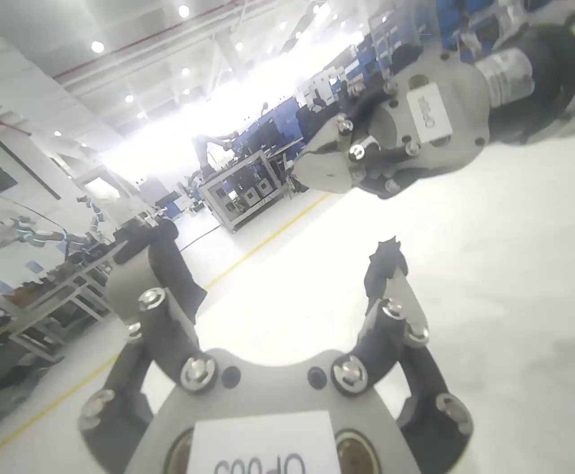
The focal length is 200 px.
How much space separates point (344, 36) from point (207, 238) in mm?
6874

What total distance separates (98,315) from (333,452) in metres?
4.21

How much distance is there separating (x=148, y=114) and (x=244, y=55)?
351.8 cm

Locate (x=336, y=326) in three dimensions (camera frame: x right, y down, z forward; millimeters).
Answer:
(99, 150, 330)

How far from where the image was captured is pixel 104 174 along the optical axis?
6.05 metres

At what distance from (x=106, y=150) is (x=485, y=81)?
339.01 inches

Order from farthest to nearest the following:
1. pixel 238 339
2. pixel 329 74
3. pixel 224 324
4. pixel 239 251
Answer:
1. pixel 329 74
2. pixel 239 251
3. pixel 224 324
4. pixel 238 339

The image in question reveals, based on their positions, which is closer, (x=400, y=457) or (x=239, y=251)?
(x=400, y=457)

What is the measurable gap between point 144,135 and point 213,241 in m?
5.10

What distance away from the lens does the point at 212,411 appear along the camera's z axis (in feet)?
0.18

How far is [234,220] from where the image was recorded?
3.50 metres

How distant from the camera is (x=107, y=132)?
6045 mm

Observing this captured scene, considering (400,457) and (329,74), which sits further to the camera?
(329,74)

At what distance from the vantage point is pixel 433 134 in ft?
0.42

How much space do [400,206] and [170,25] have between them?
7.18 metres

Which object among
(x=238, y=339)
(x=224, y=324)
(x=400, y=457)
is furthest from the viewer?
(x=224, y=324)

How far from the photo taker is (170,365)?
71 mm

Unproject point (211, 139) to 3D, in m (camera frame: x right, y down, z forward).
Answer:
(-1.112, -1.644, 3.412)

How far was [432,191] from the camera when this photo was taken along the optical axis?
1.612 ft

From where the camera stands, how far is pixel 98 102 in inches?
216.32

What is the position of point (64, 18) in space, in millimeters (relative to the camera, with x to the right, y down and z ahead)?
(-3890, -3974, 3651)

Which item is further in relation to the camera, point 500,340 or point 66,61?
point 66,61

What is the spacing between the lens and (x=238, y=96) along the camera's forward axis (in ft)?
20.39
